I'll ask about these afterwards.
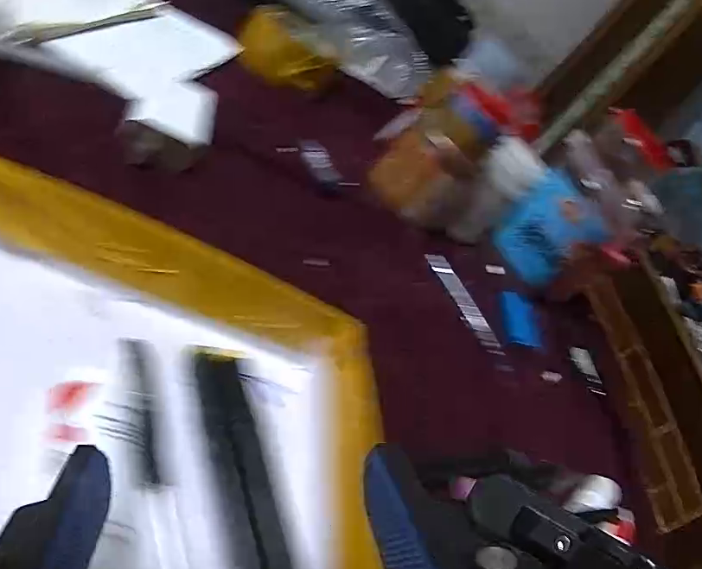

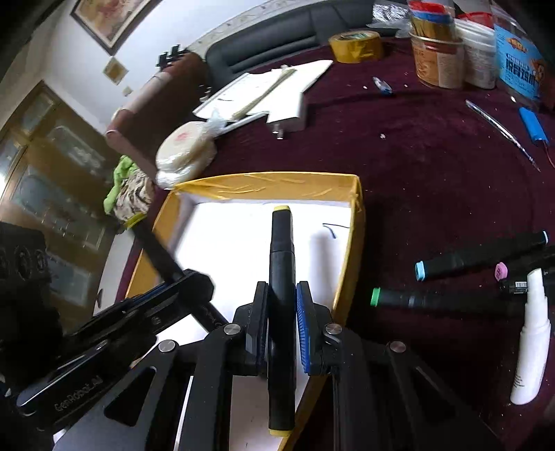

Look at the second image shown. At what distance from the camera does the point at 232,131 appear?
32.0 centimeters
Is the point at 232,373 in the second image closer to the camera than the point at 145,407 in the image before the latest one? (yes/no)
Yes
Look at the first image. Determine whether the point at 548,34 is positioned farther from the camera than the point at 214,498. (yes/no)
Yes
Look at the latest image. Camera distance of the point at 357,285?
14.2 centimeters
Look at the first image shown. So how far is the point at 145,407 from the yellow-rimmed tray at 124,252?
6.6 centimeters
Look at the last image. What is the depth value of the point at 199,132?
28.8 centimeters
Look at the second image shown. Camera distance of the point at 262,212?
20.3 centimeters
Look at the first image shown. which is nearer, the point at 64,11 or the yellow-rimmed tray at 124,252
The yellow-rimmed tray at 124,252
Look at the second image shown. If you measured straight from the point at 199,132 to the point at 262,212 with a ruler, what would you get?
19.5 centimeters
